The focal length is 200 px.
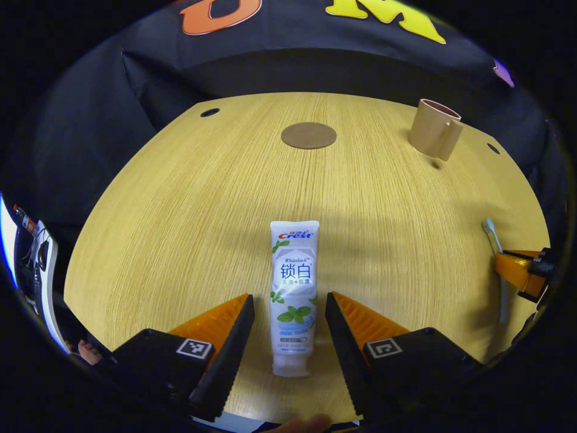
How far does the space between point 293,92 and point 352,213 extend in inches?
18.76

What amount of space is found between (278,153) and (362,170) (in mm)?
131

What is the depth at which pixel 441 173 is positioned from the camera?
23.5 centimetres

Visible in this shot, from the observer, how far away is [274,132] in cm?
32.2

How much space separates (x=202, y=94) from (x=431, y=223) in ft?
2.486

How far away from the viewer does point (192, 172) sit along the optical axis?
28.1 cm

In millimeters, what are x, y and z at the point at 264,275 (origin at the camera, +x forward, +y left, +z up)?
(174, 24, -64)

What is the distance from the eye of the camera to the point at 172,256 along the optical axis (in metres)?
0.198

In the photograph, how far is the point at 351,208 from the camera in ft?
0.703

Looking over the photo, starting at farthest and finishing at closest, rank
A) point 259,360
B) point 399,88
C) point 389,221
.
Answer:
point 399,88 > point 389,221 > point 259,360

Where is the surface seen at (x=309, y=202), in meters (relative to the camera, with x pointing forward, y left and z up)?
(0.222, -0.024, 0.018)

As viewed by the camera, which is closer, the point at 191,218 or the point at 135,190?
the point at 191,218

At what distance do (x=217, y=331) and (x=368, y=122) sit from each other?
0.437 meters

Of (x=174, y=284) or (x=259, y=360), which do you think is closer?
(x=259, y=360)

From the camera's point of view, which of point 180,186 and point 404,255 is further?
point 180,186

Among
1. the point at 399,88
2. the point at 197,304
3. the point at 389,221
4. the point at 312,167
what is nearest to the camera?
the point at 197,304

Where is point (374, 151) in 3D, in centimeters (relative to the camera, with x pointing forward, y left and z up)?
(27.4, -14.0, 12.2)

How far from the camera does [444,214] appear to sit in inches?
7.72

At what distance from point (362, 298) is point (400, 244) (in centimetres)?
8.1

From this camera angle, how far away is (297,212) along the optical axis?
0.214m

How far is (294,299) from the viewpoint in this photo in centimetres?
11.8

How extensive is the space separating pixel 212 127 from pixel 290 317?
430mm

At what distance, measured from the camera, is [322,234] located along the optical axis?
19.5cm
